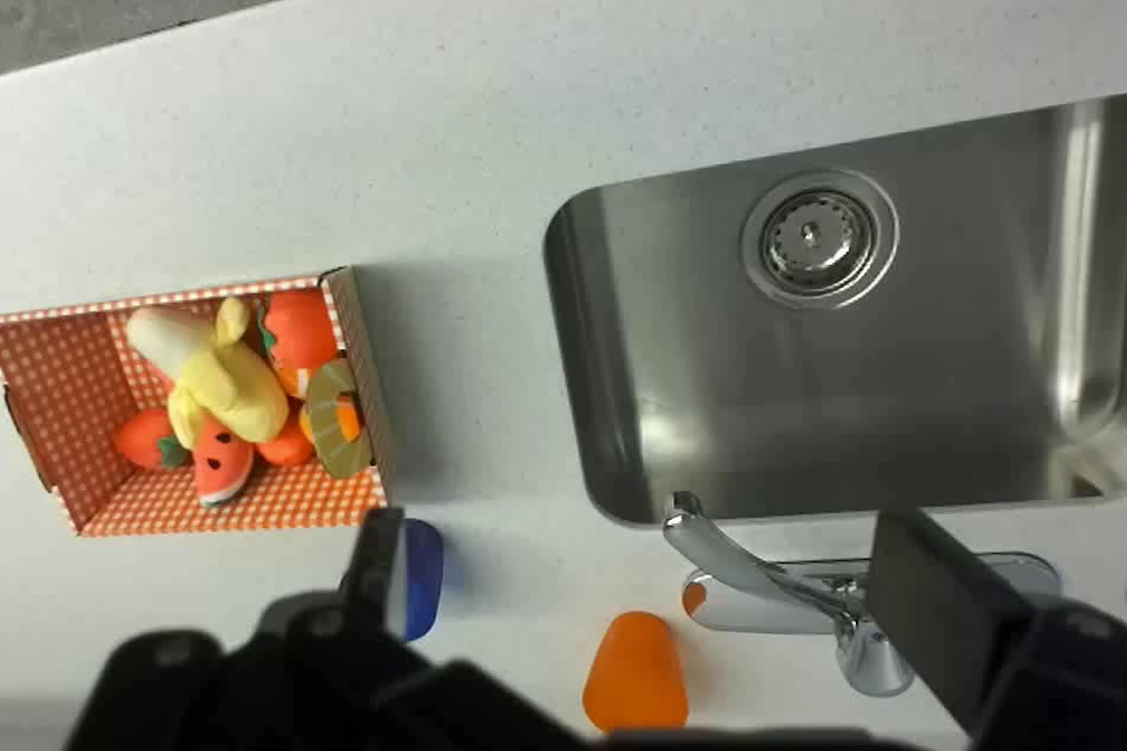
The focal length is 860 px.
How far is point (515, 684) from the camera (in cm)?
77.5
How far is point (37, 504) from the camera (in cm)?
80.3
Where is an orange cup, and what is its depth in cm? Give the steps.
Pixel: (633, 687)
Opposite edges: (590, 673), (679, 667)
Span in pixels = sqrt((679 - 590)^2 + (673 - 667)^2) = 89 px
Real span ≈ 6.7 cm
Distance = focal length * real span / span in pixels = 860 * 6.7 / 89 = 64.7 cm
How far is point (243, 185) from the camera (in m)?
0.61
